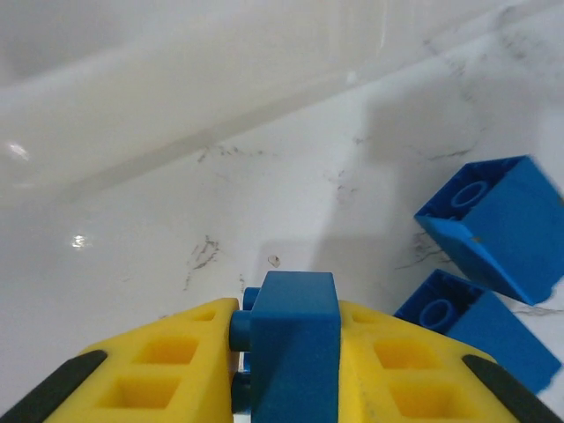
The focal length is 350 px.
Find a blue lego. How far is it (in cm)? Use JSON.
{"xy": [496, 216], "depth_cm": 10.7}
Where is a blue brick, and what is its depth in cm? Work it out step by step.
Position in the image: (293, 317)
Opposite edges: (231, 347), (339, 347)
Apparent size = 339 − 231 = 108 px
Actual size ≈ 2.4 cm
Depth = focal length × actual size ÷ apparent size = 350 × 2.4 ÷ 108 = 7.8 cm
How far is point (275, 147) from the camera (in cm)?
13.1
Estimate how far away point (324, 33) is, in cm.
13.0
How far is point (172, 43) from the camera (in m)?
0.12
